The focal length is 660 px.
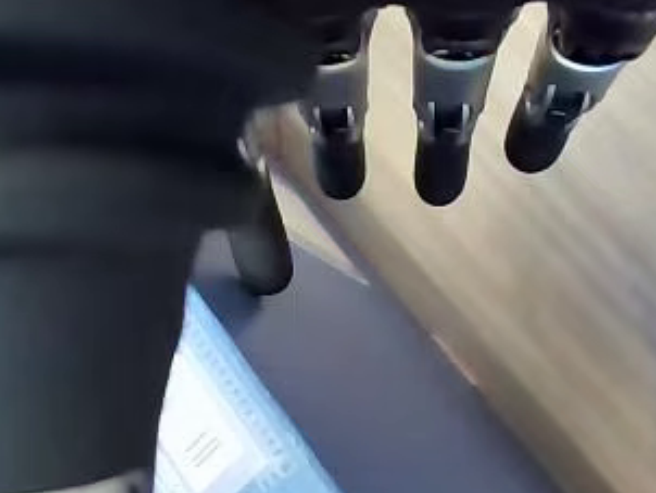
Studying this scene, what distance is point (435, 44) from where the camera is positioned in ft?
0.388

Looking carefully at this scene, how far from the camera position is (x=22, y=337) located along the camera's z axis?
4.1 cm

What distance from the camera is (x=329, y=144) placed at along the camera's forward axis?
0.166 metres

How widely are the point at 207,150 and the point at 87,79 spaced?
0.012 metres

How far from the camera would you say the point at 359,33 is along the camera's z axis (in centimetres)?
11.0

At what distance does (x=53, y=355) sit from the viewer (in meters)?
0.042

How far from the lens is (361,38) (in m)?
0.123

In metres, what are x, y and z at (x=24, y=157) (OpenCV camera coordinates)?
(-0.020, -0.006, 0.045)

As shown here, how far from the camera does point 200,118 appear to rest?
54 millimetres

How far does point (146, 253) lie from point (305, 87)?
22 mm

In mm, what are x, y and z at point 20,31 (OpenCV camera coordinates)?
(-19, -13, 44)

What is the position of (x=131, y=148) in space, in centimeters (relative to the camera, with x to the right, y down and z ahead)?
(-1.4, -0.7, 5.0)

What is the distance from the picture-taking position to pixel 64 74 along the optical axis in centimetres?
4.6

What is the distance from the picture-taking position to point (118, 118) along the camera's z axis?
49mm
